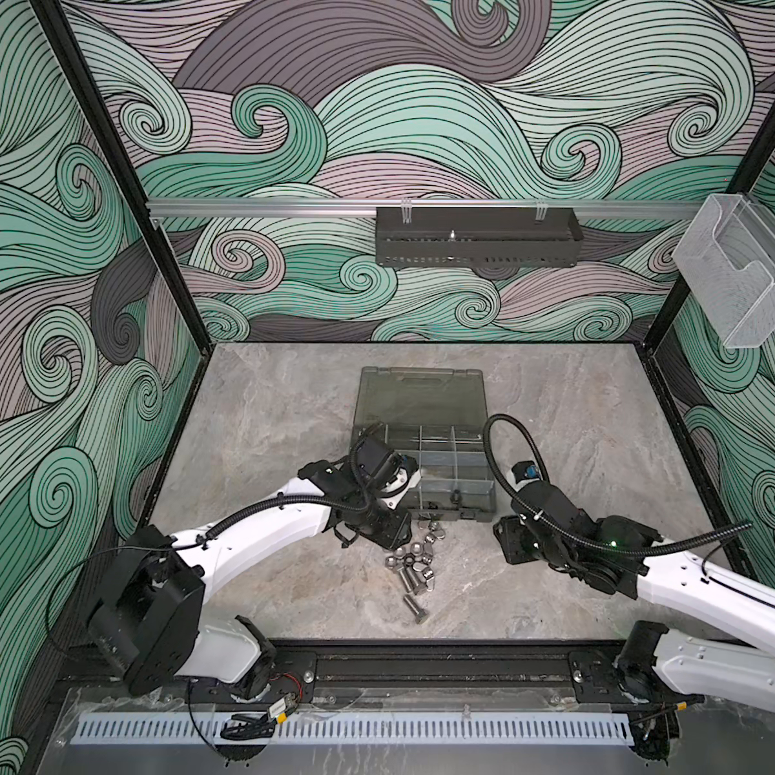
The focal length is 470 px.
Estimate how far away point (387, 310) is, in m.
1.187
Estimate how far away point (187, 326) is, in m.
1.189
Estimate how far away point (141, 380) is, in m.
0.996
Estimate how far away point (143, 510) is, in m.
0.992
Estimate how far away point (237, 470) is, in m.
0.996
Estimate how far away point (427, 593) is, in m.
0.836
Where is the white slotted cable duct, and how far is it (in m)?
(597, 729), 0.709 m
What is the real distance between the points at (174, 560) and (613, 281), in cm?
108.0
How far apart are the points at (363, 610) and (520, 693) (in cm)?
28.2
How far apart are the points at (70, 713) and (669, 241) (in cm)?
141.5
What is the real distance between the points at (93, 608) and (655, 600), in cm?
58.3
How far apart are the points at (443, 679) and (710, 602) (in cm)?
45.7
